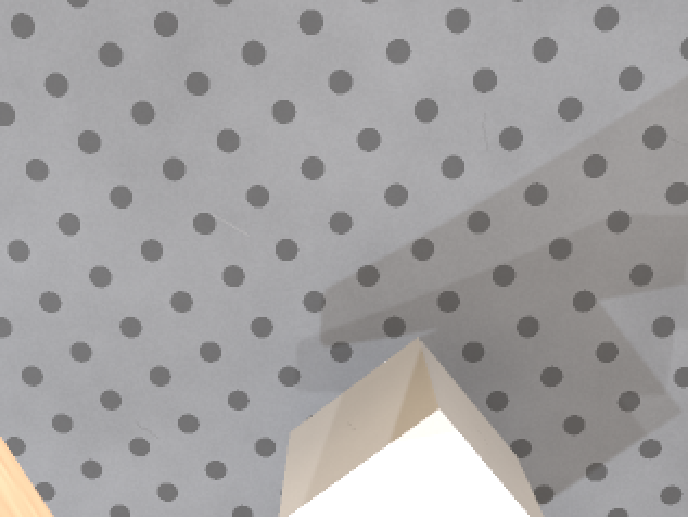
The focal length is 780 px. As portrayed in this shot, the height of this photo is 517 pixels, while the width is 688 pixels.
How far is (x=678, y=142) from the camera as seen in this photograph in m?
0.17

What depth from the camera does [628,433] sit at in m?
0.19

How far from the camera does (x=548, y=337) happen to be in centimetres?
18.5

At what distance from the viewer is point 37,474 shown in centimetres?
19.3

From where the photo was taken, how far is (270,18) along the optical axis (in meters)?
0.17
